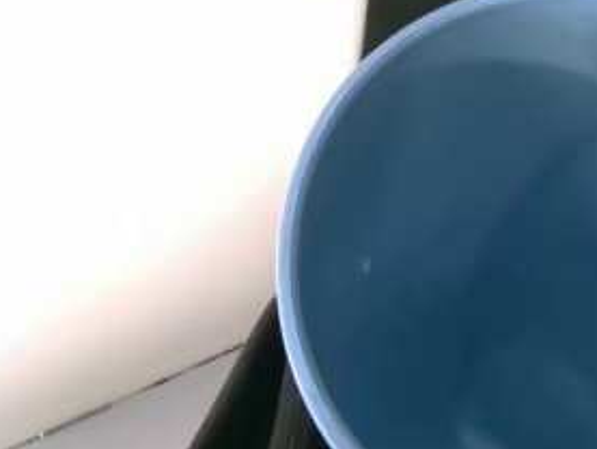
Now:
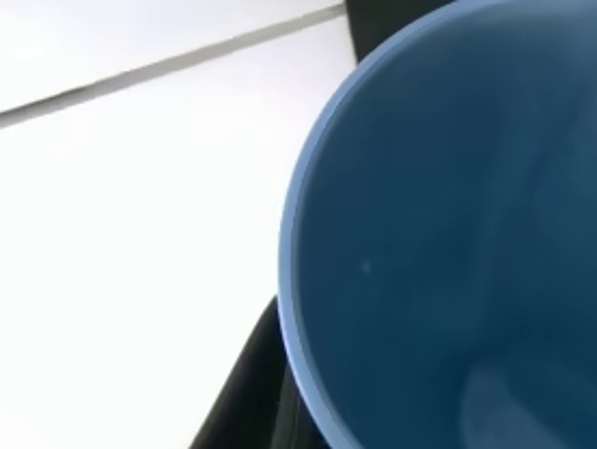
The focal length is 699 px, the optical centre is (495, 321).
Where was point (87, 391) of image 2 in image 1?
out of view
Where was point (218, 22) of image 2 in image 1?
out of view
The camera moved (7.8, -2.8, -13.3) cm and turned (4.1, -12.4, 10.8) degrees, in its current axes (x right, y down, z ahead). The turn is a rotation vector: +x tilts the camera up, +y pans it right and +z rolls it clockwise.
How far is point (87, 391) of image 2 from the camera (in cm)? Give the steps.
Same point in image 1: out of view, so can't triangulate
Depth by eye ≈ 52.3 cm
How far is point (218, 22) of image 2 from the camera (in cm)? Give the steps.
Same point in image 1: out of view, so can't triangulate
Depth by eye ≈ 42.9 cm
